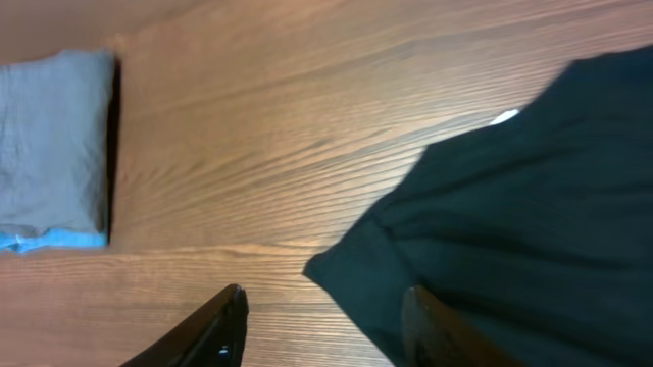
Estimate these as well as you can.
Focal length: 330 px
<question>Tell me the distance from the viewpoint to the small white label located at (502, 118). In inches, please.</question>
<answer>13.5 inches</answer>
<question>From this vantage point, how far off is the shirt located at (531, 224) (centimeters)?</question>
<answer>32.1 centimeters</answer>
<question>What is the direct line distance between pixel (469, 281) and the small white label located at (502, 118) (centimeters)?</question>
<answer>17.1 centimeters</answer>
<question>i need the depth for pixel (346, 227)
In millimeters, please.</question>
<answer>383 millimeters</answer>
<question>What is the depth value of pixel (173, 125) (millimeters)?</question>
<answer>490 millimeters</answer>
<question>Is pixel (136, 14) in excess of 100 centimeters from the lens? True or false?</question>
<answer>false</answer>
